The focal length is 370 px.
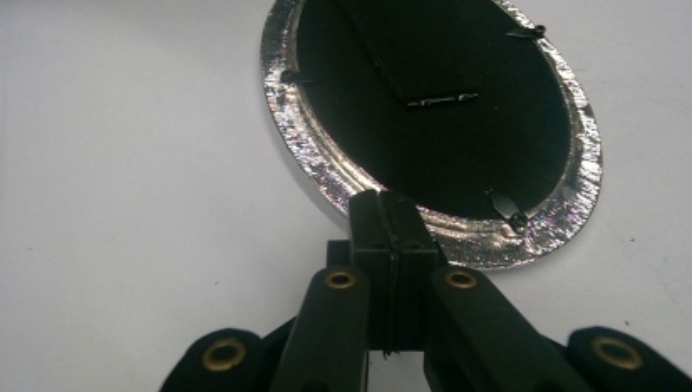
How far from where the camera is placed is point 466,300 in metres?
0.063

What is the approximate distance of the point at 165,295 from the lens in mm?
103

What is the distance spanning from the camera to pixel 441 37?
159 mm

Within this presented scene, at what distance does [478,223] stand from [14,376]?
0.134m

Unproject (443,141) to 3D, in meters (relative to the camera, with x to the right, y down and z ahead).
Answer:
(0.031, -0.018, 0.118)

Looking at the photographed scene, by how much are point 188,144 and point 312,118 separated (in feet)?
0.150

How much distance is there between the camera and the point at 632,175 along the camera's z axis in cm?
13.4

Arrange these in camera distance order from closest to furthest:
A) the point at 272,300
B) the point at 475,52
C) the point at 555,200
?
the point at 272,300, the point at 555,200, the point at 475,52

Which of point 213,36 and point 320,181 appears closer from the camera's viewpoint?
point 320,181

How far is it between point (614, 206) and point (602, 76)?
0.234ft

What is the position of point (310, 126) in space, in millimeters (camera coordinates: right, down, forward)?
(-13, -25, 133)

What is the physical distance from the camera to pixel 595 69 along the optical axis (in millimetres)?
165

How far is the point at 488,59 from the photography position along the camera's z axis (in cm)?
15.2

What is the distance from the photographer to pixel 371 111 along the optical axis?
12.5 cm

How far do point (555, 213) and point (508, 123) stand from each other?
35mm

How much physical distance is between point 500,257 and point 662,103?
115mm

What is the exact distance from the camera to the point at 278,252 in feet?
0.366

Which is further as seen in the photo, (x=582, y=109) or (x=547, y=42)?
(x=547, y=42)

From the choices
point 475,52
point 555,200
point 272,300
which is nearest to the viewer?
point 272,300

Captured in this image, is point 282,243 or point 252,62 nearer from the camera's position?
point 282,243

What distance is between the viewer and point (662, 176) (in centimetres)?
13.4

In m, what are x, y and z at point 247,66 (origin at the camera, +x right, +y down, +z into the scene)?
(-0.042, -0.055, 0.154)

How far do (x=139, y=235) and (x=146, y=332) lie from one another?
0.099 ft
